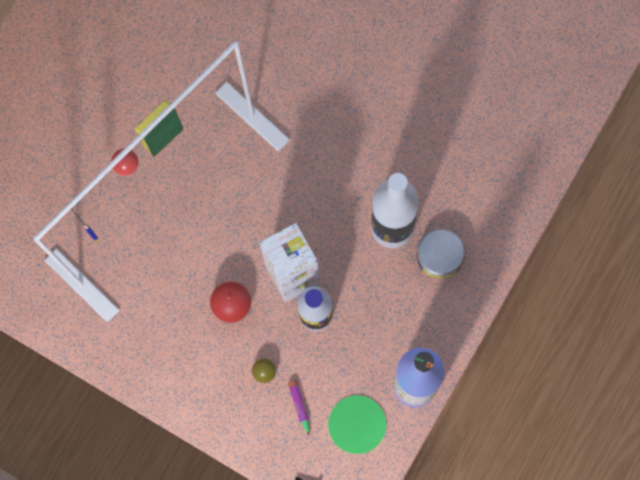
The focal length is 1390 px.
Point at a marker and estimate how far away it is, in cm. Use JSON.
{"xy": [299, 405], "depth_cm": 238.1}
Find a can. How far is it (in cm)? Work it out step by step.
Location: (441, 253)
Endpoints: (430, 275), (452, 231)
Span in pixels = √((452 − 430)² + (275 − 231)²) = 49 px
Real span ≈ 8.7 cm
Depth = focal length × real span / span in pixels = 1390 × 8.7 / 49 = 246.8 cm
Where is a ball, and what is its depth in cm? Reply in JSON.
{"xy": [126, 163], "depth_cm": 213.2}
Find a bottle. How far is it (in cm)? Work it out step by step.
Location: (394, 211)
Endpoints: (372, 207), (416, 213)
Span in pixels = √((416 − 372)² + (213 − 207)²) = 44 px
Real span ≈ 7.2 cm
Depth = focal length × real span / span in pixels = 1390 × 7.2 / 44 = 227.5 cm
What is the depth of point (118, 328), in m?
2.436
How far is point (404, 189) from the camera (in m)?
2.174
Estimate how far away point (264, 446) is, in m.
2.383
